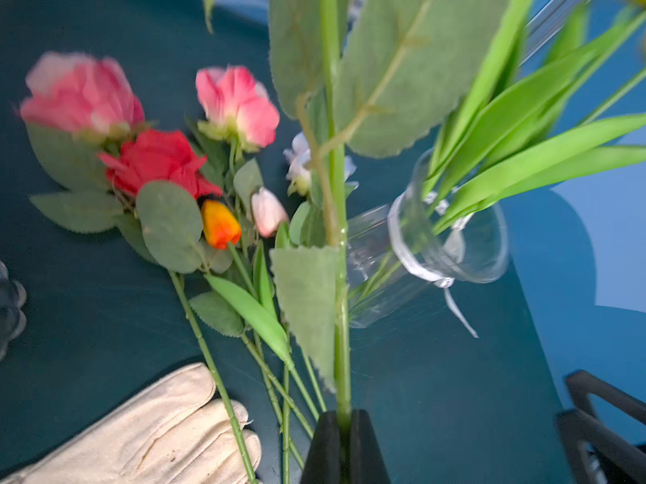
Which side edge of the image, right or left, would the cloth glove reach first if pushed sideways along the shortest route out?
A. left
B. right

A

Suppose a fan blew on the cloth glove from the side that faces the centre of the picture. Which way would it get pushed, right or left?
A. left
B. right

A

